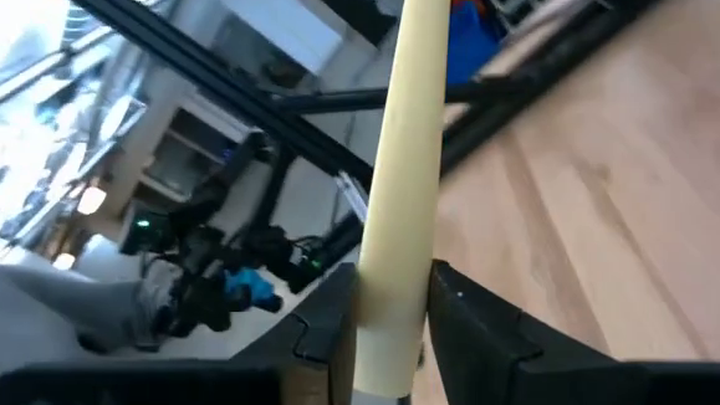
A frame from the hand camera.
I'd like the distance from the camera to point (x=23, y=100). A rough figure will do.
Maybe 366 cm.

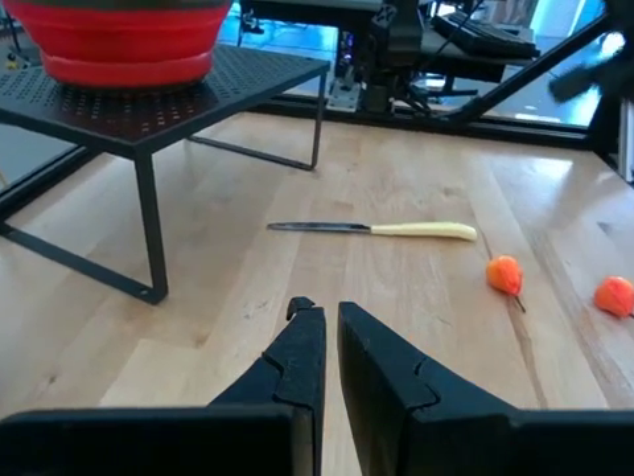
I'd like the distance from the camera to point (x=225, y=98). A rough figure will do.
Maybe 35 cm.

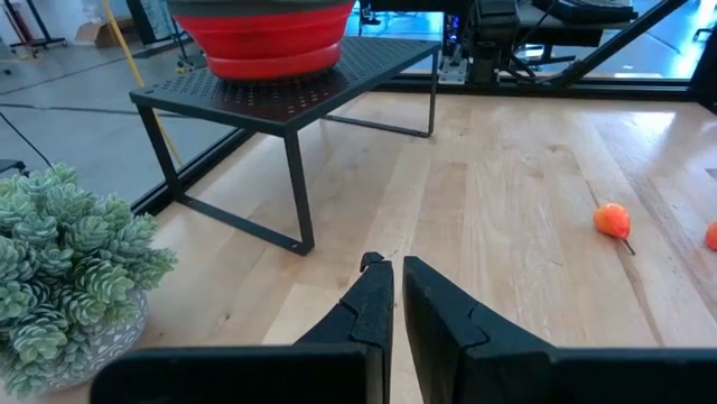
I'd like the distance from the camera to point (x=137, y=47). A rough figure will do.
Maybe 488 cm.

